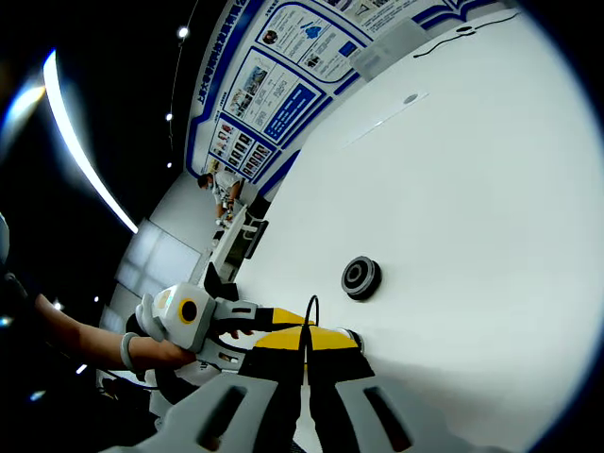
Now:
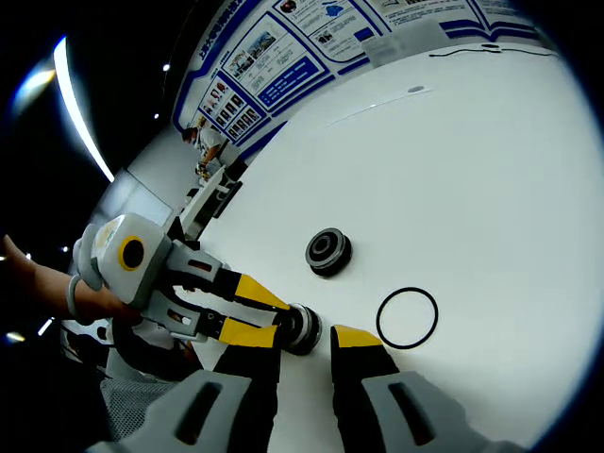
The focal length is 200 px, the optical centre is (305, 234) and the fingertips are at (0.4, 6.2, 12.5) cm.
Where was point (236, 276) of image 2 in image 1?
[270, 311]
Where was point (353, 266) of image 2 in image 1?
[385, 287]
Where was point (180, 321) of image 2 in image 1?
[229, 361]
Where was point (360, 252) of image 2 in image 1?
[390, 273]
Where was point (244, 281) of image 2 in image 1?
[278, 313]
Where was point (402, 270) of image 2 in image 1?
[427, 283]
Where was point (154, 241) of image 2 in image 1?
[202, 300]
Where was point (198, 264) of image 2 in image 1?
[239, 310]
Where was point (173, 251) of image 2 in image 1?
[217, 307]
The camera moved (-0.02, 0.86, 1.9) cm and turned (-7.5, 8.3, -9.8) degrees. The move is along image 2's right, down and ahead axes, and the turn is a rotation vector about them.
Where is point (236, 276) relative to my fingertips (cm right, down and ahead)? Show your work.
In image 1: (270, 311)
Lens distortion: small
Corrected for the turn = (270, 311) rotated by (7.5, -8.3, 9.8) degrees = (231, 275)
Parallax in x = 231 - 236 = -5 px, too small to triangulate
Depth ~ 15.6 cm
Right of the camera ~ -5.7 cm
Down from the camera ~ 3.5 cm
From the fingertips = (right, down, depth) - fingertips = (-5.7, 3.5, 15.6) - (0.4, 6.2, 12.5) = (-6.1, -2.7, 3.1) cm
Between the fingers? no
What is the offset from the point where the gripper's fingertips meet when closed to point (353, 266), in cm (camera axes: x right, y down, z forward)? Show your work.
In image 1: (385, 287)
Lens distortion: small
Corrected for the turn = (385, 287) rotated by (7.5, -8.3, 9.8) degrees = (344, 268)
Parallax in x = 344 - 353 = -9 px, too small to triangulate
Depth ~ 16.6 cm
Right of the camera ~ 4.1 cm
Down from the camera ~ 2.8 cm
From the fingertips = (right, down, depth) - fingertips = (4.1, 2.8, 16.6) - (0.4, 6.2, 12.5) = (3.7, -3.4, 4.1) cm
Between the fingers? no
